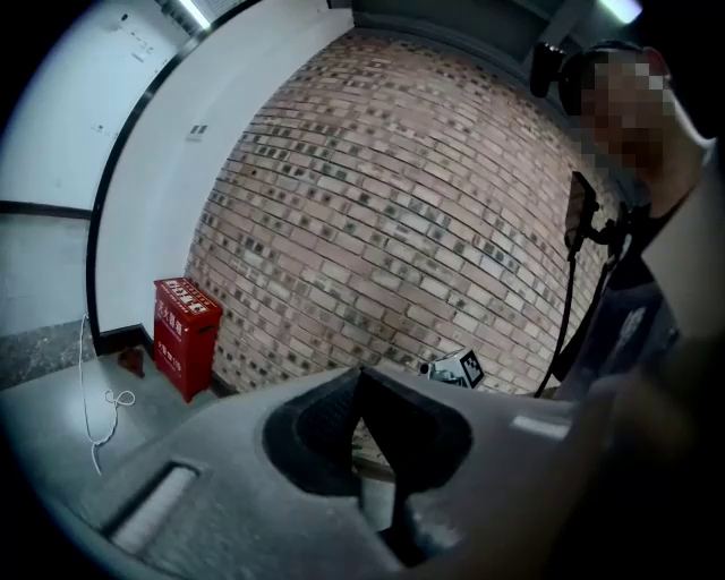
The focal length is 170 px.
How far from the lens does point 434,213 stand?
59.8cm

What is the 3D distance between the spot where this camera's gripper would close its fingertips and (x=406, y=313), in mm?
548

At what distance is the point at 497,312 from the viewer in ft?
1.967

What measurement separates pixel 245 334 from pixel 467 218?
1100 millimetres

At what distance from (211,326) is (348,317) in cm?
68.0

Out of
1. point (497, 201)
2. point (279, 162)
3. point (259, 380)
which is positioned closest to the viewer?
point (497, 201)

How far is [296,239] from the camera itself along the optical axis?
2.134 ft

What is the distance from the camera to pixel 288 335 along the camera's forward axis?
68.4 cm

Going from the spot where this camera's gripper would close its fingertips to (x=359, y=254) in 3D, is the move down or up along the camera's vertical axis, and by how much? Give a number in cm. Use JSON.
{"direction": "up", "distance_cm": 16.9}

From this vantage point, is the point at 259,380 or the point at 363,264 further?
the point at 259,380

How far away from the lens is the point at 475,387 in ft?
0.691

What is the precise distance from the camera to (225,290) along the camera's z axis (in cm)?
70.2

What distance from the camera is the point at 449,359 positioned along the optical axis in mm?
240

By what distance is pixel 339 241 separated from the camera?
637mm

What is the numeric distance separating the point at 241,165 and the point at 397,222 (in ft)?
2.705

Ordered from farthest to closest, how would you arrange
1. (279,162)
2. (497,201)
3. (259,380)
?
1. (259,380)
2. (279,162)
3. (497,201)

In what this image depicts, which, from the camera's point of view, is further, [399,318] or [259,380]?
[259,380]

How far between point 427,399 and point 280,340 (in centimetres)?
77.2

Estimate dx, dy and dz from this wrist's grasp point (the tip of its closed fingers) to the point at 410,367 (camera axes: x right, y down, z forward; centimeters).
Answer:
(18.6, 28.5, 53.7)

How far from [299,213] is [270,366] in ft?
2.312

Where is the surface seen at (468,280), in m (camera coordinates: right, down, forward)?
(0.408, -0.018, 0.603)

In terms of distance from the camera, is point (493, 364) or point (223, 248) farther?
point (223, 248)

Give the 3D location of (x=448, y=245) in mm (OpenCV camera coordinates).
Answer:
(322, -151, 602)

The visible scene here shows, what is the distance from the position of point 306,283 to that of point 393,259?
1.151ft

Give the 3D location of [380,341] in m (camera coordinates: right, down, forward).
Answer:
(0.067, 0.222, 0.649)

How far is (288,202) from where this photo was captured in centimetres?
64.3

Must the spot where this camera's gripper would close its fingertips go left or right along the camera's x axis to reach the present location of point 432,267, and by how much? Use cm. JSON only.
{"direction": "right", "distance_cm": 25.1}
